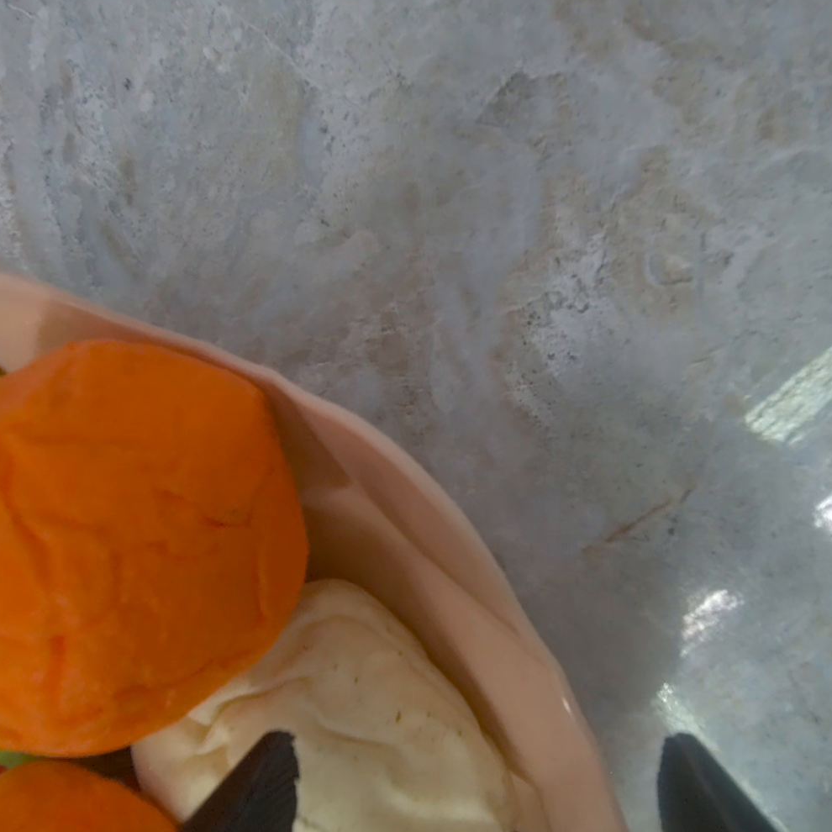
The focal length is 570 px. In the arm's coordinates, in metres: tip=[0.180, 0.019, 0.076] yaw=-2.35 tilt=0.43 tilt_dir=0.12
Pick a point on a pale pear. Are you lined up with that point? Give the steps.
Pale pear: at (395, 776)
Where the gripper would land: (553, 588)
Offset right in the image ≈ -0.021 m
Offset up in the image ≈ -0.018 m
Image right, in the arm's axes = (cos(yaw), sin(yaw)) = (cos(-2.35), sin(-2.35)) = (-0.703, -0.711)
Image up, in the arm's axes = (-sin(yaw), cos(yaw)) = (0.711, -0.703)
Move = offset right * image right + offset up * image up = -0.021 * (-0.703, -0.711) + (-0.018) * (0.711, -0.703) = (0.002, 0.028) m
Target = tip + move = (0.180, 0.019) + (0.002, 0.028) = (0.182, 0.047) m
Length of the move = sqrt(0.002^2 + 0.028^2) = 0.028 m
Lined up (within 0.02 m)? 0.028 >= 0.02, so no
